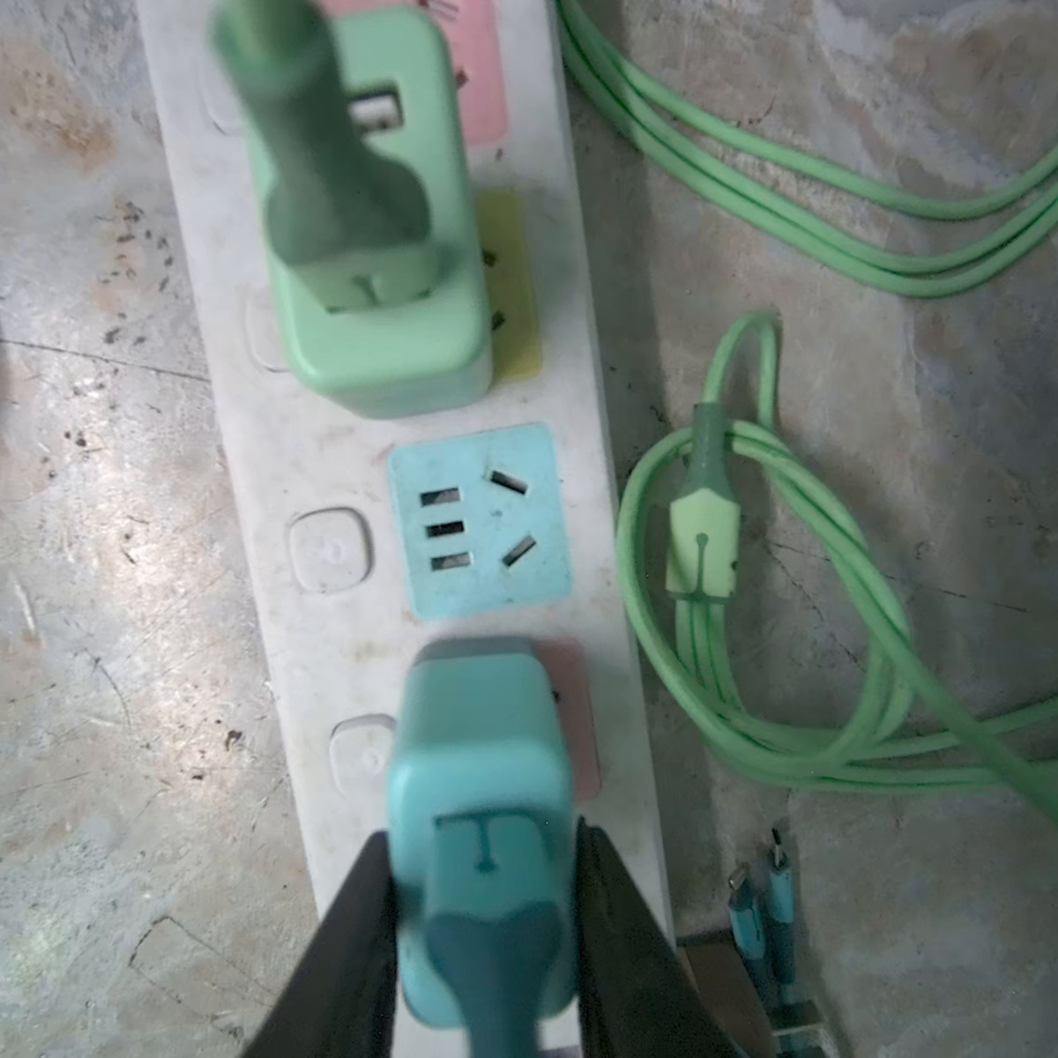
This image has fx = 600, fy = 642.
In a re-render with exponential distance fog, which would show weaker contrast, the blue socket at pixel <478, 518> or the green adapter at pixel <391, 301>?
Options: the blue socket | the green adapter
the blue socket
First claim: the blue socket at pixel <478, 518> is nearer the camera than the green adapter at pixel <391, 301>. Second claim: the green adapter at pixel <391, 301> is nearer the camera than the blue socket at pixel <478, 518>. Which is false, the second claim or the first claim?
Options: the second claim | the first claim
the first claim
